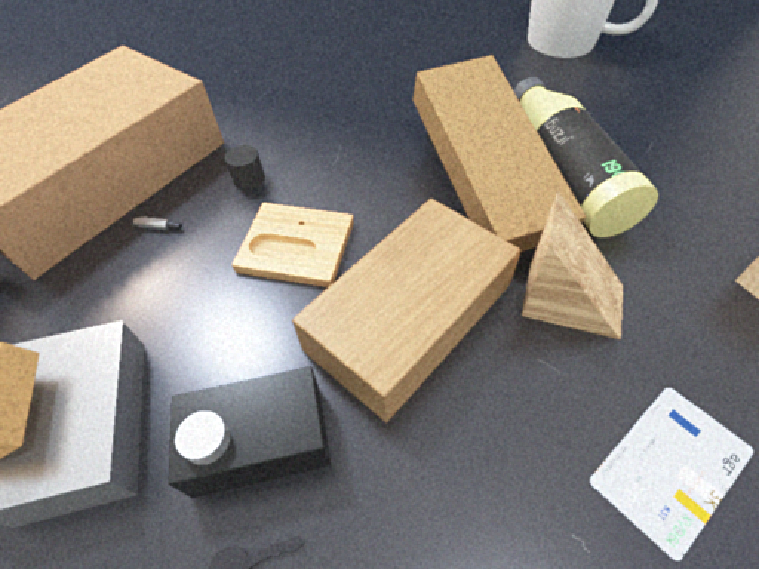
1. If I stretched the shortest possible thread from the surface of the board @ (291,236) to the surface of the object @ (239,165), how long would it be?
3.0 cm
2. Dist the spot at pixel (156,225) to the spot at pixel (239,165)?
8.5 cm
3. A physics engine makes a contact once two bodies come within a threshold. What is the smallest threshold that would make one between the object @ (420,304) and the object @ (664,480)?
10.9 cm
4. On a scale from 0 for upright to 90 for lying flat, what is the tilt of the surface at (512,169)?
76 deg
